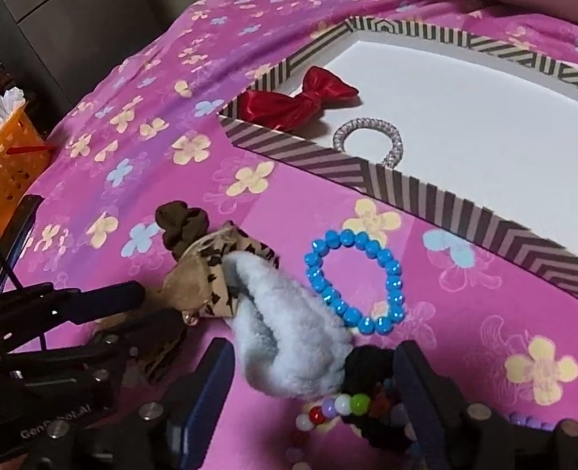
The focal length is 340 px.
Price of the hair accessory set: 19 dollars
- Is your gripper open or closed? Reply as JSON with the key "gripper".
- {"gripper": "open"}
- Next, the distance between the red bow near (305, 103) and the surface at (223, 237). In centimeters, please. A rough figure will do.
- About 15 centimeters
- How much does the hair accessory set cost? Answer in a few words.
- 19 dollars
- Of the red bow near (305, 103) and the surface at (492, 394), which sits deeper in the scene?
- The red bow near (305, 103)
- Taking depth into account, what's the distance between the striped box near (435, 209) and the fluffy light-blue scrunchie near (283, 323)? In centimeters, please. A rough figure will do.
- About 11 centimeters
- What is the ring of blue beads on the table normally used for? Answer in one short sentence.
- It is normally worn around the wrist as jewellery.
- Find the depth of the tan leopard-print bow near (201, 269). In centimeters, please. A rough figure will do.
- About 16 centimeters
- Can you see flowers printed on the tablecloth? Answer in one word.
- Yes
